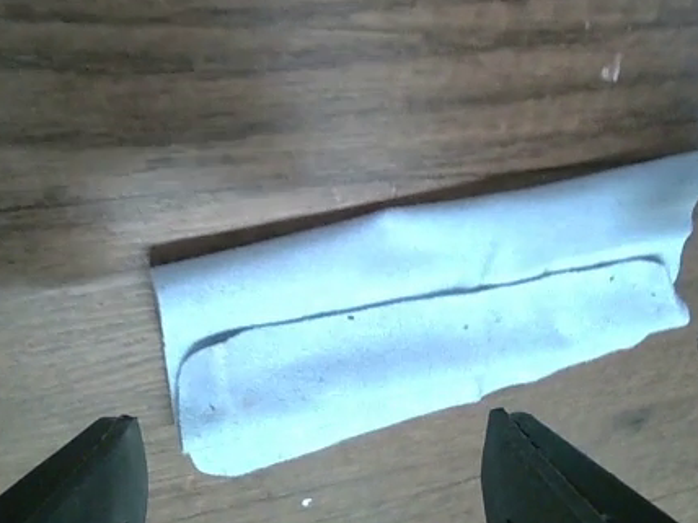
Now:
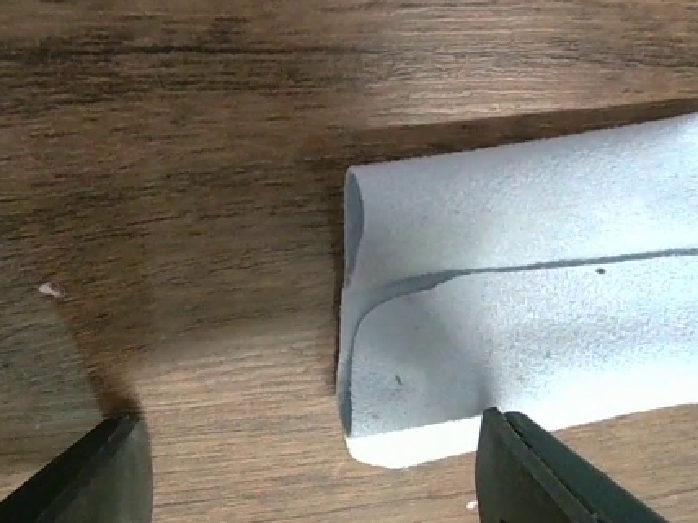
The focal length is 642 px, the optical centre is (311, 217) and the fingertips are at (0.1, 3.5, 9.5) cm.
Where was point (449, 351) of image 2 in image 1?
[246, 384]
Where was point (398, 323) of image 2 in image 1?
[206, 368]
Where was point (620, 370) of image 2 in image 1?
[379, 386]
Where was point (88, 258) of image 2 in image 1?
out of view
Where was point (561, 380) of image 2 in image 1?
[335, 397]
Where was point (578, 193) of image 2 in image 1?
[314, 268]
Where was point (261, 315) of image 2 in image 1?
[108, 370]
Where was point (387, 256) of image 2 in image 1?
[186, 324]
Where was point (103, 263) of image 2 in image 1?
out of view
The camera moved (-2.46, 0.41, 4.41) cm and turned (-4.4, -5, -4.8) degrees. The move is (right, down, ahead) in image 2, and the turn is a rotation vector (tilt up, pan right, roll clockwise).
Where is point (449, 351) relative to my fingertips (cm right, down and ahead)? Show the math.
Match in image 1: (246, 384)
Lens distortion: small
Without the rotation = (246, 384) rotated by (4.4, 5, 4.8) degrees = (291, 328)
Shift in x = 291 - 449 = -158 px
Pixels from centre = 291 - 311 = -20 px
Depth = (focal length × move right - pixels from centre × move ahead) / shift = (642 × (-2.46) - (-20) × 4.41) / (-158) = (-1579.32 - (-88.2)) / (-158) = -1491.12 / (-158) = 9.4 cm
Right of the camera = (x - centre x) × depth / focal length = (449 - 311) × 9.4 / 642 = 2.0 cm
Down from the camera = (y - centre y) × depth / focal length = (351 - 217) × 9.4 / 642 = 2.0 cm
Offset = (right, down, depth) - fingertips = (2.0, 2.0, 9.4) - (0.1, 3.5, 9.5) = (1.9, -1.5, -0.1) cm
Between the fingers? maybe
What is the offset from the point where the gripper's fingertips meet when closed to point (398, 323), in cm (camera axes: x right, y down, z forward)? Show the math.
Match in image 1: (206, 368)
Lens distortion: small
Without the rotation = (206, 368) rotated by (4.4, 5, 4.8) degrees = (254, 309)
Shift in x = 254 - 398 = -144 px
Pixels from centre = 254 - 311 = -57 px
Depth = (focal length × move right - pixels from centre × move ahead) / shift = (642 × (-2.46) - (-57) × 4.41) / (-144) = (-1579.32 - (-251.37)) / (-144) = -1327.95 / (-144) = 9.2 cm
Right of the camera = (x - centre x) × depth / focal length = (398 - 311) × 9.2 / 642 = 1.2 cm
Down from the camera = (y - centre y) × depth / focal length = (323 - 217) × 9.2 / 642 = 1.5 cm
Offset = (right, down, depth) - fingertips = (1.2, 1.5, 9.2) - (0.1, 3.5, 9.5) = (1.1, -2.0, -0.3) cm
Between the fingers? no
